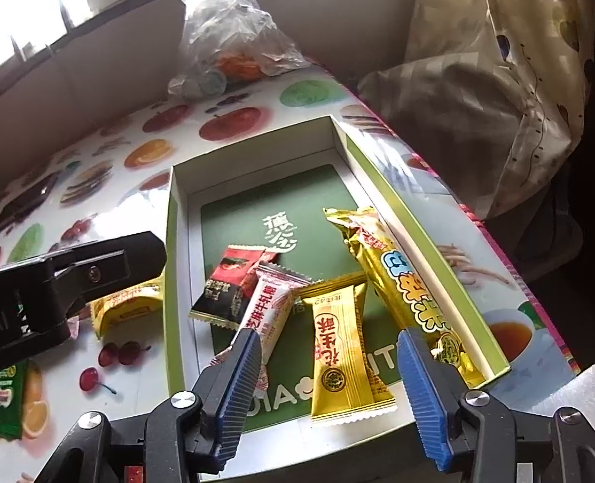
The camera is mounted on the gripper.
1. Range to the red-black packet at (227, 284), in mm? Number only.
192
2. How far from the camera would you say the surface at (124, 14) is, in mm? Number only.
446
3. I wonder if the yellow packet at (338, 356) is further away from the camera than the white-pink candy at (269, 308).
nope
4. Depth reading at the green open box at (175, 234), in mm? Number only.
227
